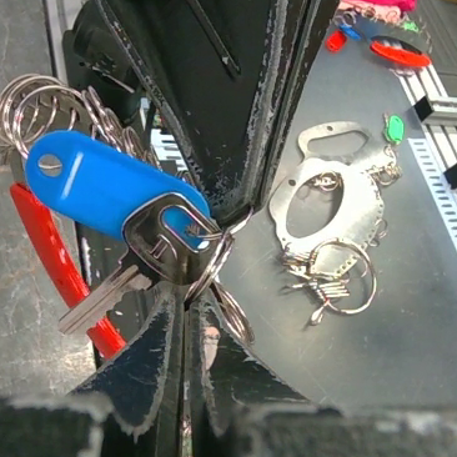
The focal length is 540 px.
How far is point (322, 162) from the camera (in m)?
0.643
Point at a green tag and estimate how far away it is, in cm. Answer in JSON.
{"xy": [396, 126], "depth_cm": 73.4}
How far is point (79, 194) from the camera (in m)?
0.134
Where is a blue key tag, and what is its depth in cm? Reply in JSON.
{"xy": [90, 182], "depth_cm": 13.3}
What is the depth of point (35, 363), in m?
0.435
